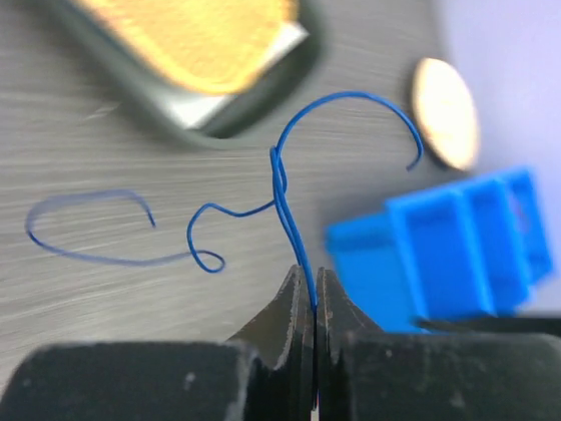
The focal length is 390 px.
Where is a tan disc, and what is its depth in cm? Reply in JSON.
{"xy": [444, 108], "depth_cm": 73.2}
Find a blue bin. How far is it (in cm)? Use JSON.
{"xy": [457, 251], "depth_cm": 50.1}
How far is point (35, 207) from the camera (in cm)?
27.9
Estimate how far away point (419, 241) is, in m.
0.536
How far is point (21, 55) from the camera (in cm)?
28.7
